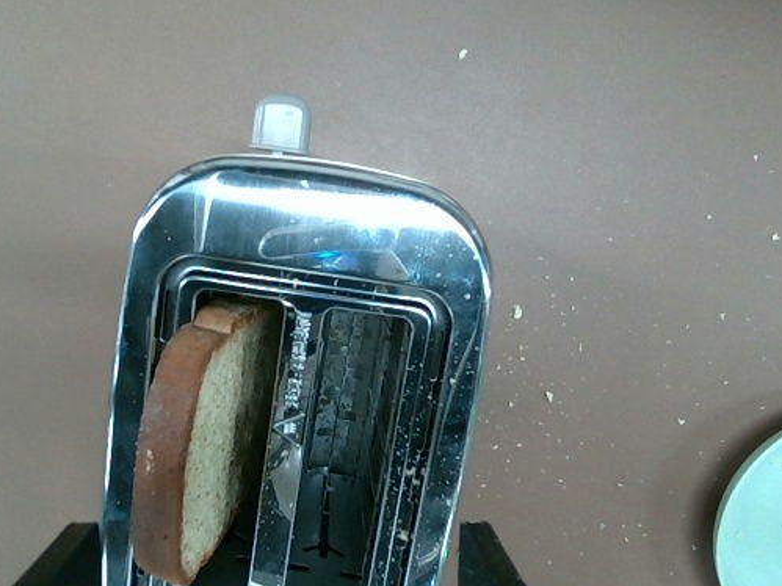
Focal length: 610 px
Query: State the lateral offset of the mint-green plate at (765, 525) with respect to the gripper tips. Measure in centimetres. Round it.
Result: Maybe 34 centimetres to the right.
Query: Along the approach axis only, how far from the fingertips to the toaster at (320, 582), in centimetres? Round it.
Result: Estimated 11 centimetres.
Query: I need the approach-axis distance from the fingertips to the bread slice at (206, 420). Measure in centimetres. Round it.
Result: 6 centimetres from the fingertips.
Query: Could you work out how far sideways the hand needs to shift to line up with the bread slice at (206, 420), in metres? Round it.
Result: Estimate: 0.03 metres to the left.
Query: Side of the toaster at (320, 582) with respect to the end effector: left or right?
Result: That's right.
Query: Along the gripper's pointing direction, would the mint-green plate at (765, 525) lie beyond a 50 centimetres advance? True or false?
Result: false
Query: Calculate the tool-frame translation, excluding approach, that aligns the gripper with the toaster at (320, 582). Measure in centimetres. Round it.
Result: You'd move 1 centimetre to the right and 8 centimetres down.
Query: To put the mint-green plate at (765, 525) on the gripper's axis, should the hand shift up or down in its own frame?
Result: Move down.
